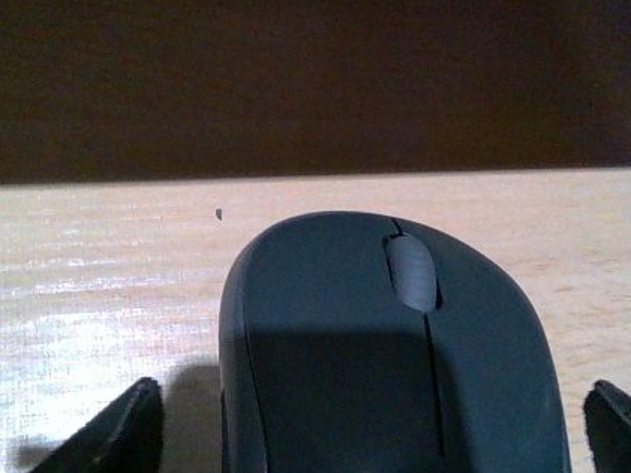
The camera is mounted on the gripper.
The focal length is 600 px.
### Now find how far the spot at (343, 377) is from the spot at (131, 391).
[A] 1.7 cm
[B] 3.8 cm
B

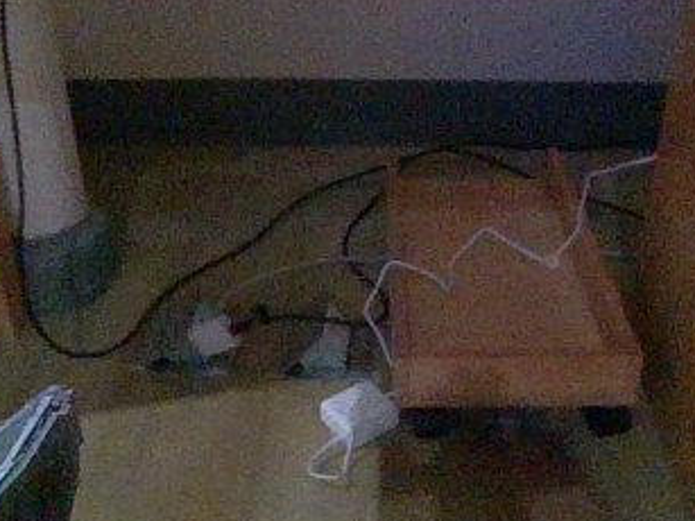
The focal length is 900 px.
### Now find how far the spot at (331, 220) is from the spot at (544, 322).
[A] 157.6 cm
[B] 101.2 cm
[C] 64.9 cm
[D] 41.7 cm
D

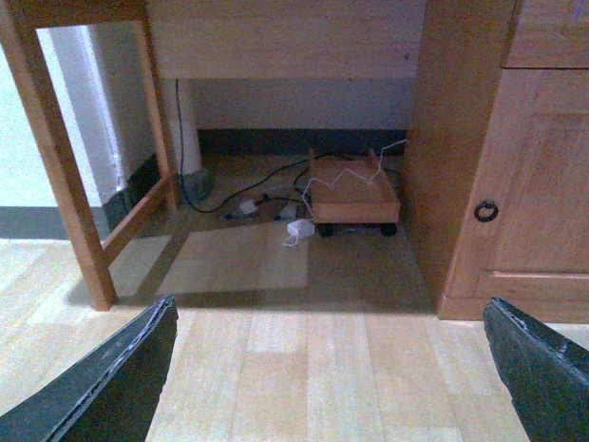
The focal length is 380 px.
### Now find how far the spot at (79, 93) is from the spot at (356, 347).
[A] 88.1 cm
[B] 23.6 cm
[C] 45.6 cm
A

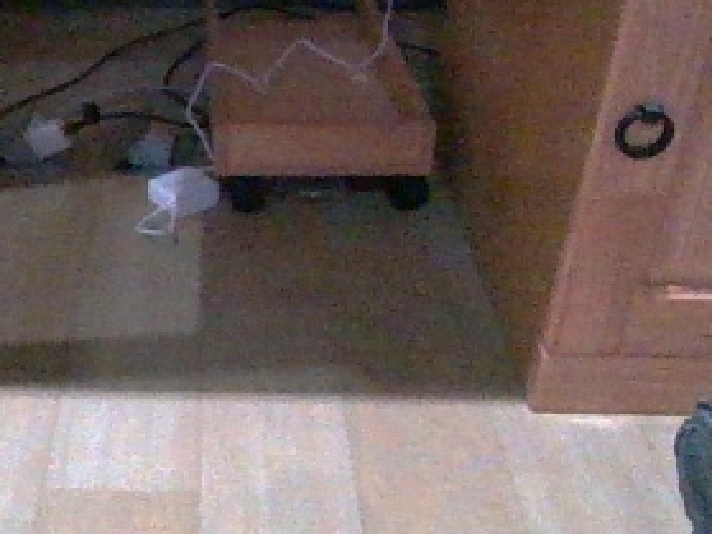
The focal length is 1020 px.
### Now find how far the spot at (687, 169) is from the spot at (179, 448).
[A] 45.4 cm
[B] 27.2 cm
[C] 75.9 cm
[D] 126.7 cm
A

